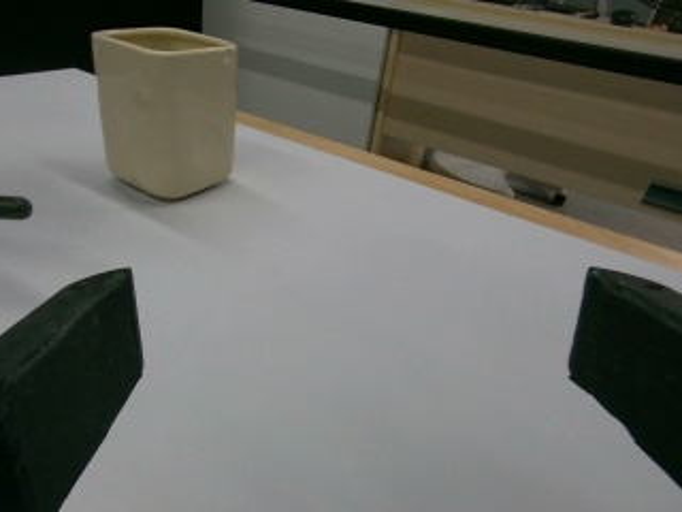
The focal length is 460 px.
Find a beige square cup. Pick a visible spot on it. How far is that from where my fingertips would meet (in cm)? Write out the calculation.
Where the fingertips would meet: at (350, 291), depth ≈ 11.2 cm
Beige square cup: at (167, 69), depth ≈ 29.1 cm
Forward = object depth − fingertip depth = 29.1 − 11.2 = 17.9 cm
Right of the fingertips ≈ -10.1 cm
Down from the fingertips ≈ -12.7 cm
Distance = √(forward² + right² + down²) = √(17.9² + (-10.1)² + (-12.7)²) = 24.2 cm
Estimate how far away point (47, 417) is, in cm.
6.3
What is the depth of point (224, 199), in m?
0.364
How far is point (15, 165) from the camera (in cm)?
36.9
